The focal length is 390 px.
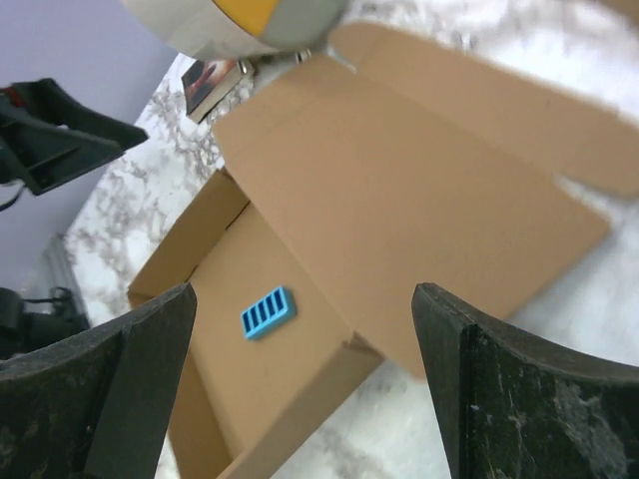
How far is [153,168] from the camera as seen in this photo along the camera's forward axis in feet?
2.165

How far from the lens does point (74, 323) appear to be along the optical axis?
0.620 meters

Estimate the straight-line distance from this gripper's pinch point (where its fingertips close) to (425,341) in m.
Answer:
0.048

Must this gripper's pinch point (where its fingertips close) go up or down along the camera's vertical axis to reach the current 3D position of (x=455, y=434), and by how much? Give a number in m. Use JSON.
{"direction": "down", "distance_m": 0.034}

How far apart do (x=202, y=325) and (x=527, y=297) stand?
1.123 feet

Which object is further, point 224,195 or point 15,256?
point 15,256

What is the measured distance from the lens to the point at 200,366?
426mm

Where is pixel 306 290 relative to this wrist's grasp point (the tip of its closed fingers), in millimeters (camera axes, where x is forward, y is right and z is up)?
(229, -8, -29)

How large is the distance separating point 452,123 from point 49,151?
36.3 cm

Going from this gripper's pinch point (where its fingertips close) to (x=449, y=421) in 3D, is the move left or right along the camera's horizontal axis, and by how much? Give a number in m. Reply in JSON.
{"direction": "right", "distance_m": 0.043}

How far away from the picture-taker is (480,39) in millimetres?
358

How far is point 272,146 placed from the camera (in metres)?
0.410

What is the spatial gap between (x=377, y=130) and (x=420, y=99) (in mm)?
52

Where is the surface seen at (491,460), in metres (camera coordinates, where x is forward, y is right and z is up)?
(0.085, 0.037, -0.048)

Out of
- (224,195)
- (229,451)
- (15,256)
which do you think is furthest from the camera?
(15,256)

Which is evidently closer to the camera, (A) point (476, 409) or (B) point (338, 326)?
(A) point (476, 409)

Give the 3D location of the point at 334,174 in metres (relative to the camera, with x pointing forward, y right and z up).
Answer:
(0.355, 0.012, 0.060)

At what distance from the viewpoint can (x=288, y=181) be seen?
372mm

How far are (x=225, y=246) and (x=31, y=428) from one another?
1.362 ft

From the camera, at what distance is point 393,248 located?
0.949ft

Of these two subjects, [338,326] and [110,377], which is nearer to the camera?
[110,377]

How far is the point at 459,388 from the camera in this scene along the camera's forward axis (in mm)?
103

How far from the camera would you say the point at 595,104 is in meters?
0.280

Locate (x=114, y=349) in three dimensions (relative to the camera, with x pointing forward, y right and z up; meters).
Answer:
(0.089, -0.047, -0.025)

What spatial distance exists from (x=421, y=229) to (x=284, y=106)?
0.769 feet

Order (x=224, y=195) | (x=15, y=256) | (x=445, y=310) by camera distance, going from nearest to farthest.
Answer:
(x=445, y=310) < (x=224, y=195) < (x=15, y=256)

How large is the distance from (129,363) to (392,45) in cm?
42.4
